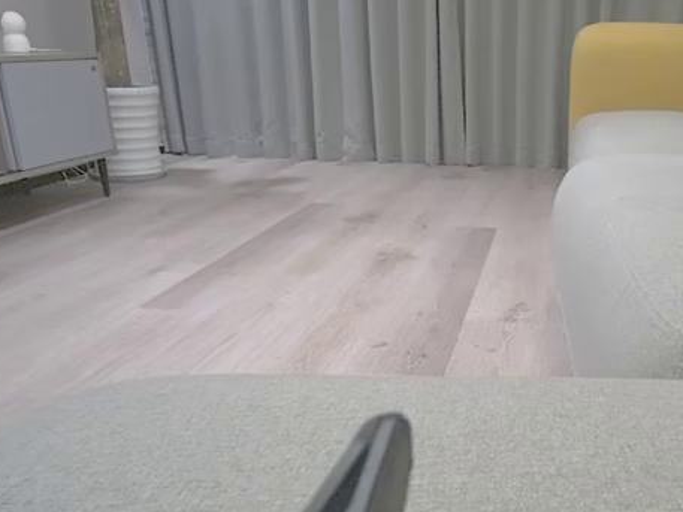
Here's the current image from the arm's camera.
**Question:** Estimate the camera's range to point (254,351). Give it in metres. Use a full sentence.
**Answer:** From the viewpoint of this photo, point (254,351) is 1.489 metres away.

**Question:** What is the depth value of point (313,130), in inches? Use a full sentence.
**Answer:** The camera sees point (313,130) at a depth of 152.2 inches.

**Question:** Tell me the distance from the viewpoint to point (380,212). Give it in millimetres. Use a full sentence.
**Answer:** The z-distance from the camera to point (380,212) is 2644 millimetres.

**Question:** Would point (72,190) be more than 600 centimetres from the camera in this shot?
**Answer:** no

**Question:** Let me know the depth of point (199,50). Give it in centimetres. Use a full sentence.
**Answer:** From where the picture was taken, point (199,50) is about 391.5 centimetres away.

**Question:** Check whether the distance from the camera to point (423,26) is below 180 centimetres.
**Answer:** no

